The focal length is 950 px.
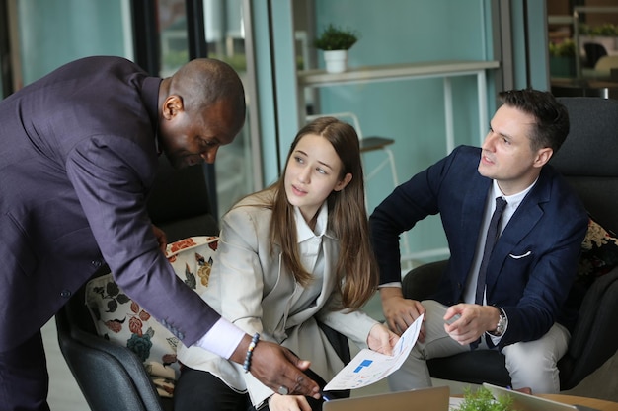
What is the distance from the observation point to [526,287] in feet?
9.29

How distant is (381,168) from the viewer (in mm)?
4879

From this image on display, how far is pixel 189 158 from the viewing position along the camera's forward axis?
7.20 feet

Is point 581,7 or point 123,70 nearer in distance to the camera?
point 123,70

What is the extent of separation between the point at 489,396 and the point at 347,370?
1.36 ft

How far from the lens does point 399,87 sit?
4848 mm

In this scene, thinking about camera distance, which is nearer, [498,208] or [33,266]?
[33,266]

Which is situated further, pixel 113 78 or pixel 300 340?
pixel 300 340

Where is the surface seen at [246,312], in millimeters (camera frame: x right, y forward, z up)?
(-165, 2482, -283)

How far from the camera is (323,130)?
268cm

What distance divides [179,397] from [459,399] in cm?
77

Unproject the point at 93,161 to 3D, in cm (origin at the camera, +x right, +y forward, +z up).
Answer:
(-45, 198, 9)

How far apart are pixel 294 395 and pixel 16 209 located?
779mm

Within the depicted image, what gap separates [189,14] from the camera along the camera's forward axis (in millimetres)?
5234

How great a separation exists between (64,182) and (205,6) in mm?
2983

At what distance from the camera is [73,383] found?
4.23 metres

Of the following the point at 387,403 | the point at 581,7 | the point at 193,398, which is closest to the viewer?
the point at 387,403

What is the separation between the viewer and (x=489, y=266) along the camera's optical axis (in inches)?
114

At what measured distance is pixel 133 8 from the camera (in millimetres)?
5902

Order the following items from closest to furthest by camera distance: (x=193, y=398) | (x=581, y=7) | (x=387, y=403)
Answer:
(x=387, y=403)
(x=193, y=398)
(x=581, y=7)

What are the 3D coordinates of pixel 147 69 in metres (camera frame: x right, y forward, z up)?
(-1.01, 5.89, 0.85)

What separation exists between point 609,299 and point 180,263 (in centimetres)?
129

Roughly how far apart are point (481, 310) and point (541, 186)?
0.54 meters
